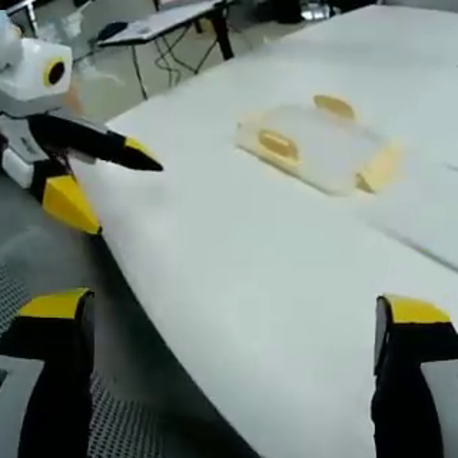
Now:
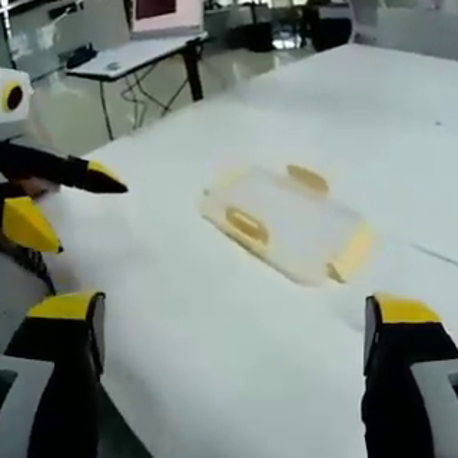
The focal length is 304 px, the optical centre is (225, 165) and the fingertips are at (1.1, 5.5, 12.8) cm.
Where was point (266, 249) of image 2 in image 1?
[297, 165]
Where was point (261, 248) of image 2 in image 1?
[292, 164]
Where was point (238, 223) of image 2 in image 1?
[269, 144]
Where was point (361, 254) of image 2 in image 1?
[391, 169]
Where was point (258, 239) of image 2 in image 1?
[289, 156]
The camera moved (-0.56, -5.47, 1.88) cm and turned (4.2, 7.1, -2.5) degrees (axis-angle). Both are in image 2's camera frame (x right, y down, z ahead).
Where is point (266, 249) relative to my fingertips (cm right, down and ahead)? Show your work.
Match in image 1: (297, 165)
Lens distortion: small
With the camera's turn undone = (297, 165) rotated by (-4.2, -7.1, 2.5) degrees = (258, 189)
Disparity in y = 189 - 249 = -60 px
Pixels from centre = 189 - 165 = 24 px
Depth = (focal length * move down - pixels from centre * move ahead) / disparity = (304 * (-5.47) - 24 * 1.88) / (-60) = (-1662.88 - 45.12) / (-60) = -1708 / (-60) = 28.5 cm
Right of the camera ~ 4.1 cm
Down from the camera ~ 8.2 cm
From the fingertips = (right, down, depth) - fingertips = (4.1, 8.2, 28.5) - (1.1, 5.5, 12.8) = (3.0, 2.7, 15.7) cm
Between the fingers? no
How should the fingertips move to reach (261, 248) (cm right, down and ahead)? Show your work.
Match in image 1: (292, 164)
Lens distortion: small
With the camera's turn undone = (292, 164) rotated by (-4.2, -7.1, 2.5) degrees = (253, 188)
Disparity in y = 188 - 248 = -60 px
Pixels from centre = 188 - 165 = 23 px
Depth = (focal length * move down - pixels from centre * move ahead) / disparity = (304 * (-5.47) - 23 * 1.88) / (-60) = (-1662.88 - 43.24) / (-60) = -1706.12 / (-60) = 28.4 cm
Right of the camera ~ 3.5 cm
Down from the camera ~ 8.0 cm
From the fingertips = (right, down, depth) - fingertips = (3.5, 8.0, 28.4) - (1.1, 5.5, 12.8) = (2.4, 2.5, 15.6) cm
Between the fingers? no
